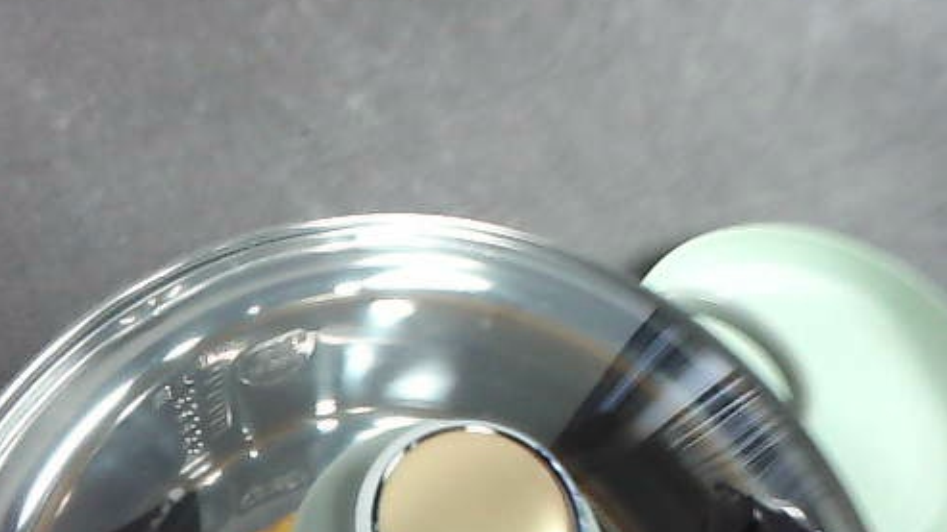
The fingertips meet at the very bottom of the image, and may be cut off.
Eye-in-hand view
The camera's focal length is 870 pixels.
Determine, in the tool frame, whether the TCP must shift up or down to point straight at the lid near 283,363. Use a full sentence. To aim directly at the lid near 283,363, the end effector must shift, in its own frame, down.
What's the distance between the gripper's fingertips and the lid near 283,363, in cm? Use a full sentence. Right now, the lid near 283,363 is 15.8 cm from the gripper tips.
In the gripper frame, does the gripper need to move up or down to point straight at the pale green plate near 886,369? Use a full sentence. For pointing at the pale green plate near 886,369, the required vertical shift in the gripper frame is down.
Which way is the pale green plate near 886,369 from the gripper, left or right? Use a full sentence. Relative to the end effector, the pale green plate near 886,369 falls on the right.
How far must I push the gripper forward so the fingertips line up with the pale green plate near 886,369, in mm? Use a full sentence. For the fingertips to be even with the pale green plate near 886,369, the arm must advance 302 mm.
